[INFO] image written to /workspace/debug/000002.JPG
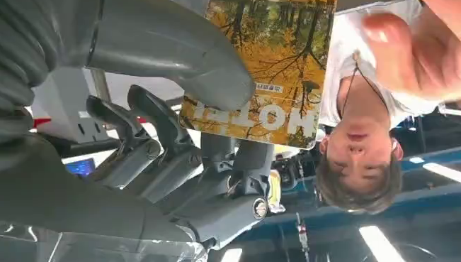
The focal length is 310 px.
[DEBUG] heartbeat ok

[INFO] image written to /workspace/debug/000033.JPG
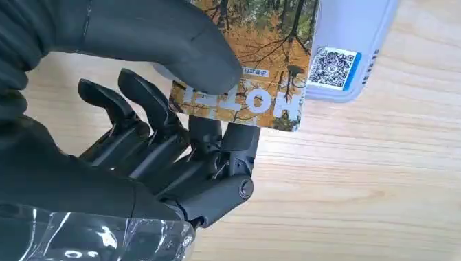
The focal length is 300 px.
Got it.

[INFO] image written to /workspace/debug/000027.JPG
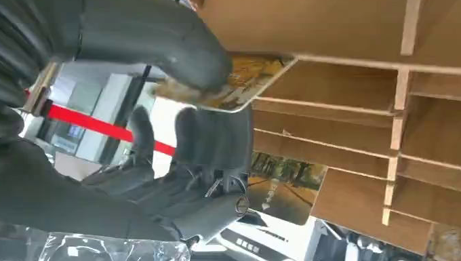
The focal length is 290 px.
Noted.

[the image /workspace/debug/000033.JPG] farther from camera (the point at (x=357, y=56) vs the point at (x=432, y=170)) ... The point at (x=432, y=170).
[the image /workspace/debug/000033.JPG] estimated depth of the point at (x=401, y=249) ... 0.9 ft.
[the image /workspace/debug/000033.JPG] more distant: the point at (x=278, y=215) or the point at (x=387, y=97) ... The point at (x=278, y=215).
